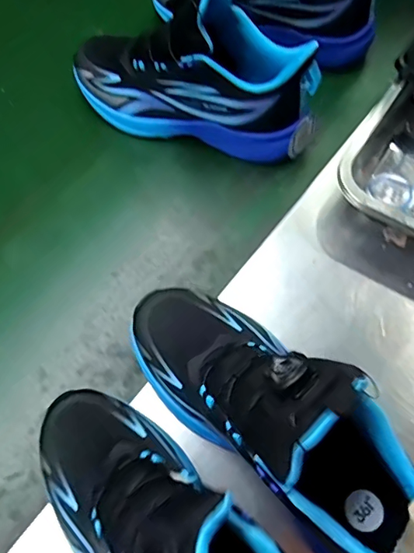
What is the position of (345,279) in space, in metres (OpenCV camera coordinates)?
(0.130, 0.003, 0.474)

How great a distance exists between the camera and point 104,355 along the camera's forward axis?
467 mm

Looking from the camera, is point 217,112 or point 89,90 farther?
point 89,90

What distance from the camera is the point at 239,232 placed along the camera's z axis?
0.518 m

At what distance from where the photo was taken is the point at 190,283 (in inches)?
19.55

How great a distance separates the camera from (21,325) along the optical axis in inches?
19.10

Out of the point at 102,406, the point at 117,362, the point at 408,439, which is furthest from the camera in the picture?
the point at 117,362

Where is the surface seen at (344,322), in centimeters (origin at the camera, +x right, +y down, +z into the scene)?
(12.5, 4.2, 45.6)

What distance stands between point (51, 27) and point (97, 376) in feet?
1.746

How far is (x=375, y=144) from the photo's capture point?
54.5 centimetres

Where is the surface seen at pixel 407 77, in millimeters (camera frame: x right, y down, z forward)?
(205, -204, 515)

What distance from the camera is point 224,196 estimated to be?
0.541m

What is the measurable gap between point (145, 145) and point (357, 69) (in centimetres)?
28.4

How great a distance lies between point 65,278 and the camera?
50.9 cm

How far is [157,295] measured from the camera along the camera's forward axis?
1.354 feet

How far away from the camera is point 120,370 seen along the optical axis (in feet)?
1.502

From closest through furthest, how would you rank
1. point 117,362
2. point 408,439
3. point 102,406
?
1. point 102,406
2. point 408,439
3. point 117,362

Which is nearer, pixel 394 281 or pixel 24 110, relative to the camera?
pixel 394 281

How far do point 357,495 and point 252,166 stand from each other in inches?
13.83

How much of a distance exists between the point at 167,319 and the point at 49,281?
17.4 centimetres

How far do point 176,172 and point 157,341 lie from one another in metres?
0.236

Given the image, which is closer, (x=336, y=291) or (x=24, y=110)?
(x=336, y=291)

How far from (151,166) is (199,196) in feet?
0.223
